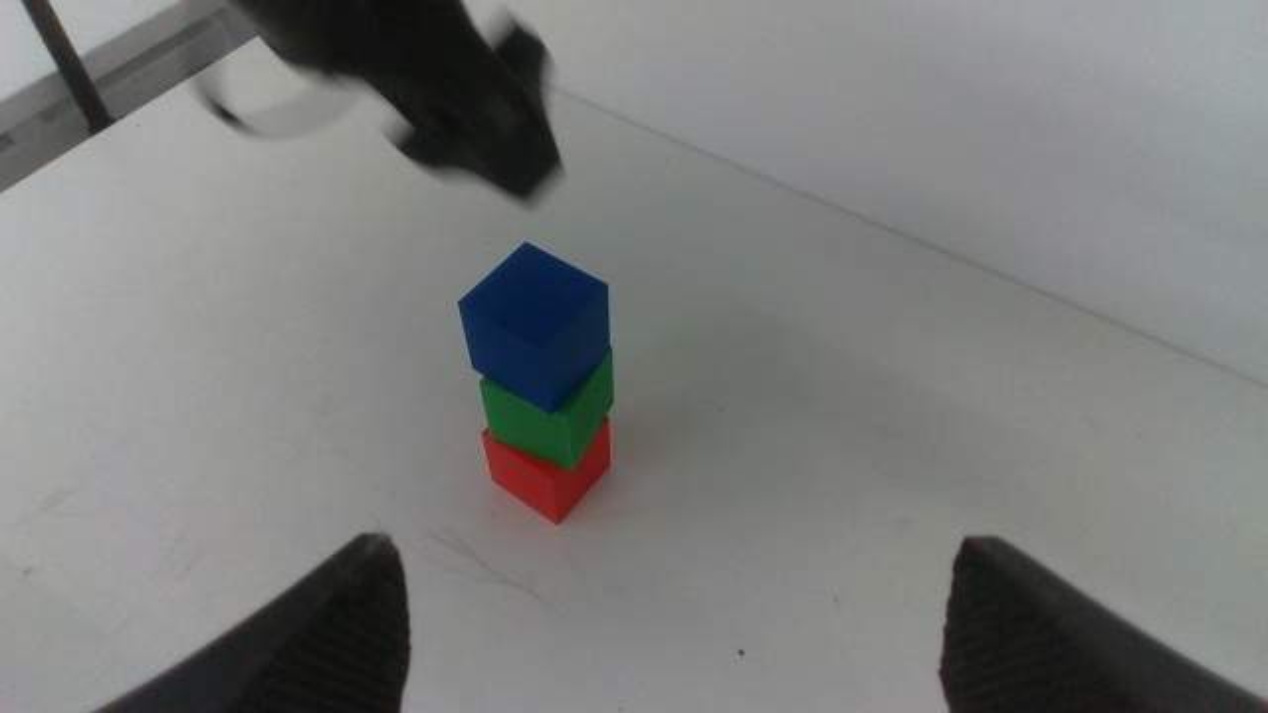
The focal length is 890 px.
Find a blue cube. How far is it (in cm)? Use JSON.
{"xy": [535, 307], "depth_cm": 40.4}
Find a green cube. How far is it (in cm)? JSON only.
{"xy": [551, 434], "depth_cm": 44.6}
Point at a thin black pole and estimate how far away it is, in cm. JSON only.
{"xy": [72, 66], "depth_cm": 74.3}
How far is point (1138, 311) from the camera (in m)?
0.599
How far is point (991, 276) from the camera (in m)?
0.639
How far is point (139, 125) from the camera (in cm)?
71.9
